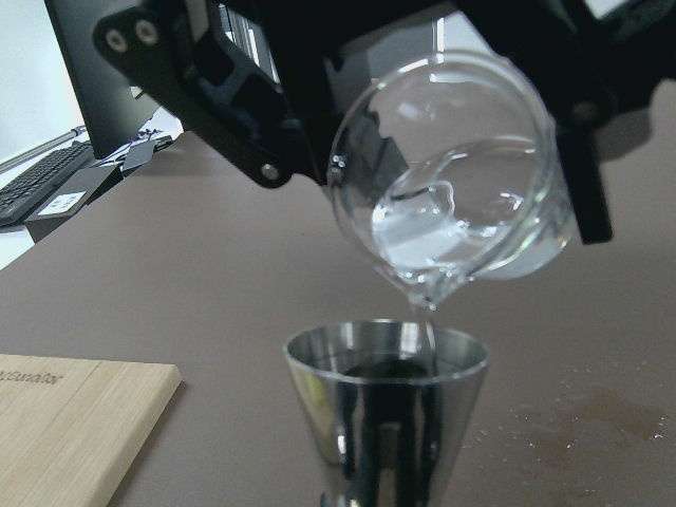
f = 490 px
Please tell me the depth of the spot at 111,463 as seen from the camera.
Around 298 millimetres.
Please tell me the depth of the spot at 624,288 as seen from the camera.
Around 410 millimetres.
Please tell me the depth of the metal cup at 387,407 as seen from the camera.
Around 99 millimetres.
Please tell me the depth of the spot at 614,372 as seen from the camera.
Around 335 millimetres.
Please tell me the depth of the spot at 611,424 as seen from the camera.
Around 300 millimetres.
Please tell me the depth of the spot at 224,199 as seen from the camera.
Around 672 millimetres.
